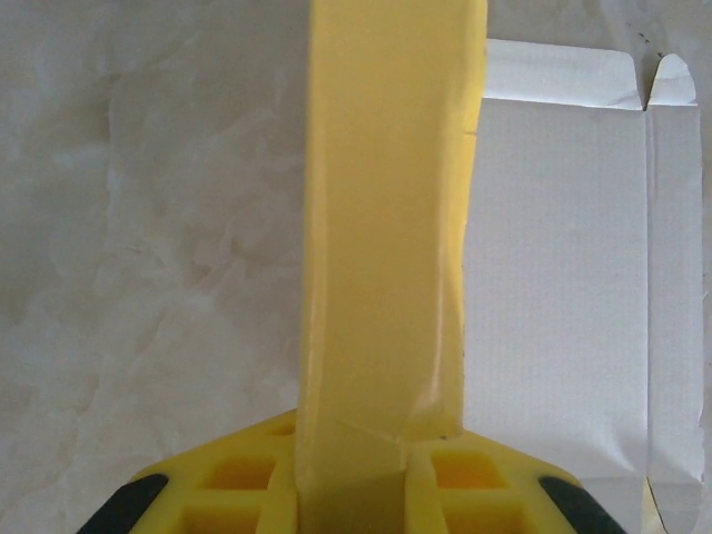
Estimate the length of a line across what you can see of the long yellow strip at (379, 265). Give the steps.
Real size ≈ 2.3 cm
Opposite edges: (305, 263), (460, 269)
Size in the image = √((460 - 305)² + (269 - 263)²) = 155 px
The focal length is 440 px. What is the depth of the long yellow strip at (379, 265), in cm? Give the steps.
Distance from the camera = focal length · real size / size in the image = 440 · 2.3 / 155 = 6.5 cm
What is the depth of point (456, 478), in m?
0.072
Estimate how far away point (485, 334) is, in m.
0.216
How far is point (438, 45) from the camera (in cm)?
6.2
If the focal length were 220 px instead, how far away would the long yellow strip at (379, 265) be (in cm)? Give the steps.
Distance from the camera = focal length · real size / size in the image = 220 · 2.3 / 155 = 3.3 cm
